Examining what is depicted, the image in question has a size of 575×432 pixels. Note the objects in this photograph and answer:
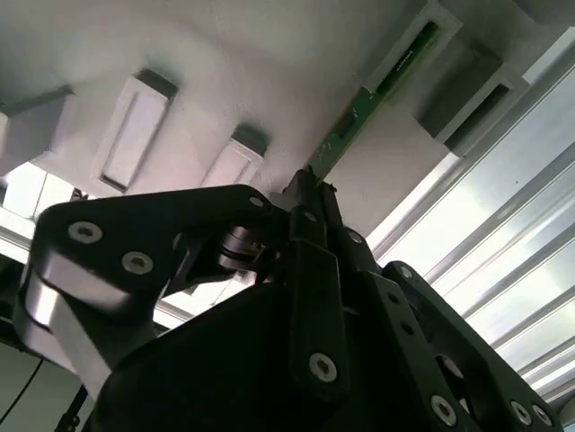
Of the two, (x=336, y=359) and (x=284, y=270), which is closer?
(x=336, y=359)

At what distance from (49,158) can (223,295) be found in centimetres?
12.6

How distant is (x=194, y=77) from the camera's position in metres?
0.15

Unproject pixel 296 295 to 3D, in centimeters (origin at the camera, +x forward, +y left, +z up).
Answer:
(8.0, -0.2, -1.9)

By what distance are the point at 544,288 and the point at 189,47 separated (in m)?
0.24

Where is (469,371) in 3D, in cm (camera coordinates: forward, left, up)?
(9.4, -4.9, -4.2)

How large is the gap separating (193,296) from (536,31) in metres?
0.23

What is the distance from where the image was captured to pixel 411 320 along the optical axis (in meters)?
0.09

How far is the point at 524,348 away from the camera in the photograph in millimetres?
247

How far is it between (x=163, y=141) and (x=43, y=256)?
10.9 cm

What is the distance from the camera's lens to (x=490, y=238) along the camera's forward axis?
0.20 metres

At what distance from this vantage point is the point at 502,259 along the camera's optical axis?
0.21 meters

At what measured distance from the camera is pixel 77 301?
71 mm

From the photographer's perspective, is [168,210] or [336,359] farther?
[168,210]

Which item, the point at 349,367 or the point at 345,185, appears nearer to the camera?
the point at 349,367

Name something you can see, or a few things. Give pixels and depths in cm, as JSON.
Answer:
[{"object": "grey holder plate", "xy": [82, 54], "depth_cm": 15.0}]

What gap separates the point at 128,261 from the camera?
0.07 metres

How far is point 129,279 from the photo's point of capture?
69mm
